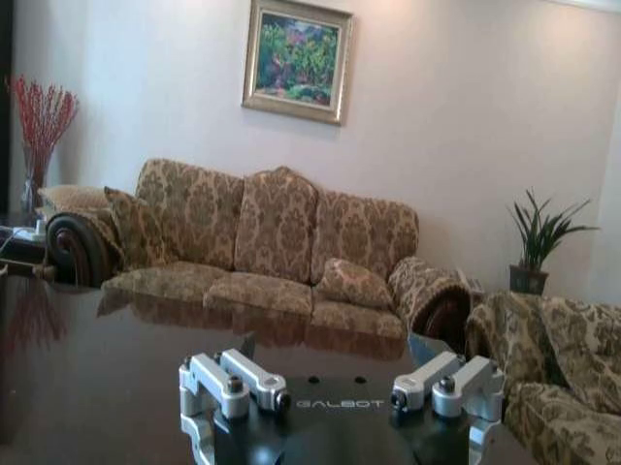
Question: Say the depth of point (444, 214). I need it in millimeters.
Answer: 2591 millimeters.

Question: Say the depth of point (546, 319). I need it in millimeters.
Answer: 1346 millimeters.

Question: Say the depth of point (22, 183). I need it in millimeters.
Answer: 2542 millimeters.

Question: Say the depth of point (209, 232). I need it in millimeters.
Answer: 2236 millimeters.

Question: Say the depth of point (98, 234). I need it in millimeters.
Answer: 1686 millimeters.

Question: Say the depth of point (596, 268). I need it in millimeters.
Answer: 2603 millimeters.

